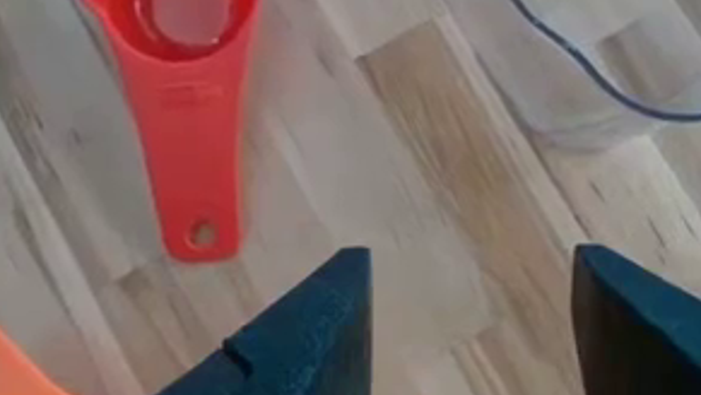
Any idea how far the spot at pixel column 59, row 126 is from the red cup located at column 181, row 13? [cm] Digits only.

6.6

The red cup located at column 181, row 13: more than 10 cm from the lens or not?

Yes.

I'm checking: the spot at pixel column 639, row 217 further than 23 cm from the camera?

Yes.

